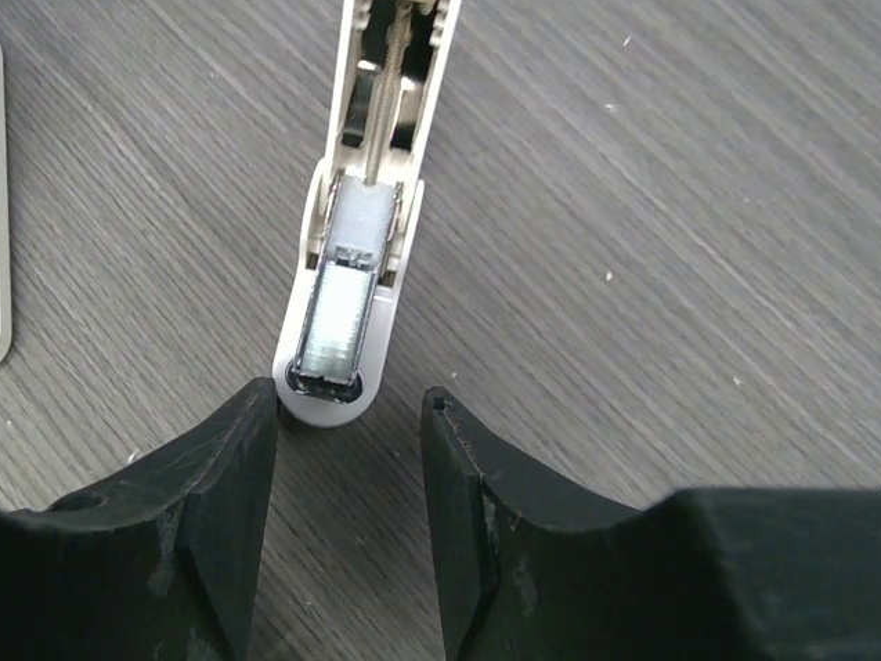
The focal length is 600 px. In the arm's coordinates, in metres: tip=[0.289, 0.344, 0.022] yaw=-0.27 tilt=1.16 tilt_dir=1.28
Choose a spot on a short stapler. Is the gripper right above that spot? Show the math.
Short stapler: at (350, 274)
Spot straight below the gripper: (346, 398)
Offset right in the picture ≈ 0.001 m
Offset up in the picture ≈ 0.028 m
Picture right, in the arm's axes = (cos(yaw), sin(yaw)) = (cos(-0.27), sin(-0.27)) = (0.964, -0.267)
Picture up, in the arm's axes = (-sin(yaw), cos(yaw)) = (0.267, 0.964)
Move = offset right · picture right + offset up · picture up = 0.001 · (0.964, -0.267) + 0.028 · (0.267, 0.964) = (0.008, 0.027) m
New position = tip + move = (0.289, 0.344) + (0.008, 0.027) = (0.297, 0.371) m
Length of the move = √(0.008² + 0.027²) = 0.028 m
Lined up (within 0.02 m)? 0.028 ≥ 0.02, so no
